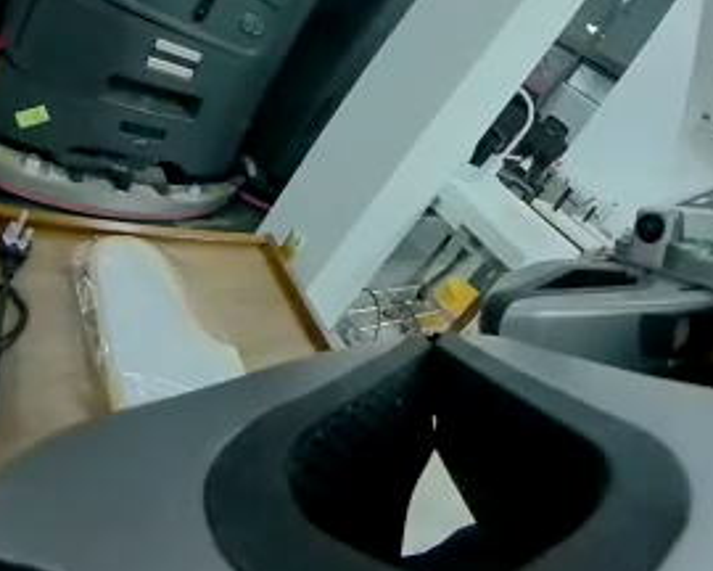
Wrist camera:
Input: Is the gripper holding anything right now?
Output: Nothing visible in its grip.
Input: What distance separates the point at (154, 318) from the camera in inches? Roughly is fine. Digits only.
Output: 13
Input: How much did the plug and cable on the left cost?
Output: Can't tell from a photo.
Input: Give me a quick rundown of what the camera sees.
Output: Tilted indoor view with a wooden surface on the left holding a pale, sole-shaped item in clear plastic and a plug with a black cable. Behind it is a dark plastic panel with a yellow-green sticker, next to a light-coloured pillar. On the right there's grey equipment and a white bench or table with assorted gear, and grey and black gripper parts fill the foreground.
